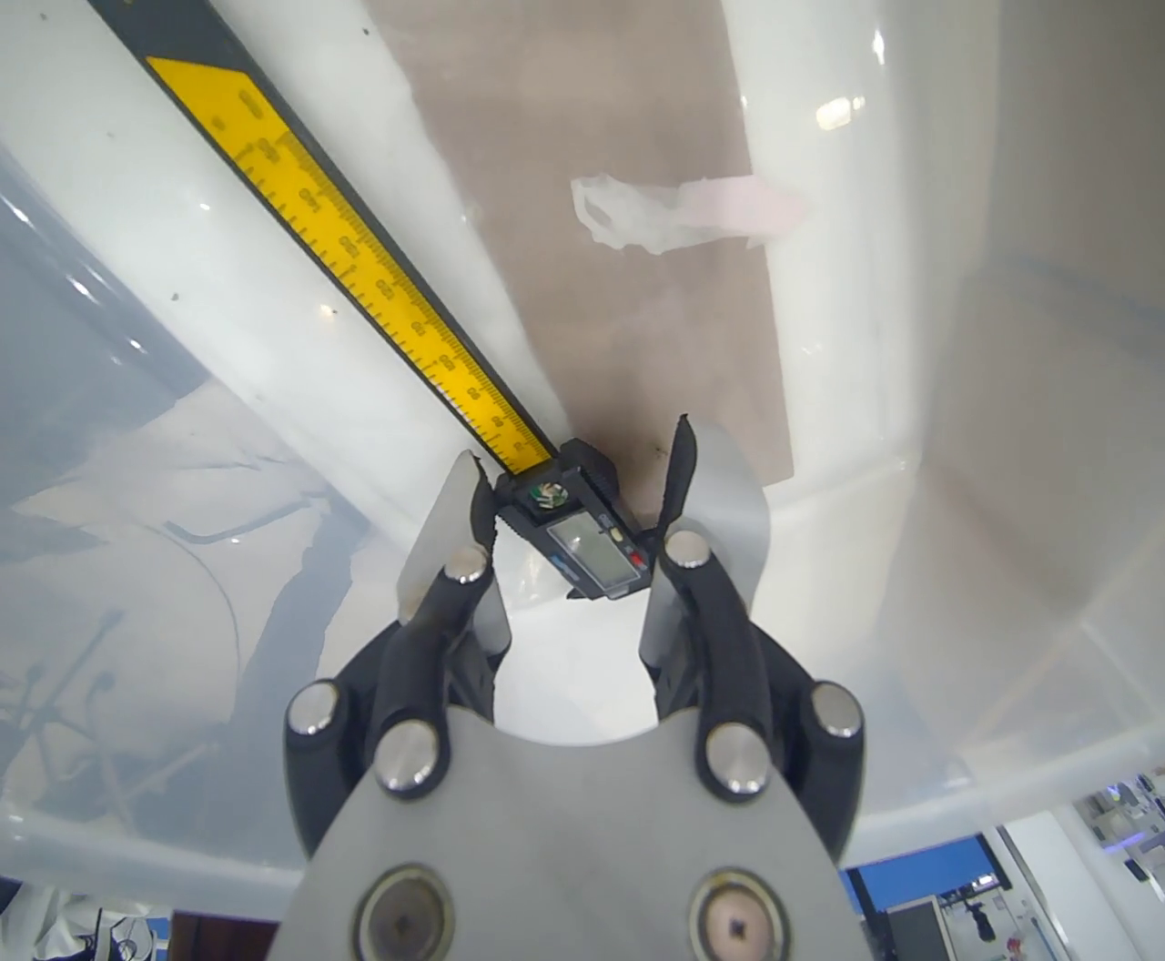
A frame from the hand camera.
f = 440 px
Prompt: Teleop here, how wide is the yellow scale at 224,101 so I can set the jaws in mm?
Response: 12

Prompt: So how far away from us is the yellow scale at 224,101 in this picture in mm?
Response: 67

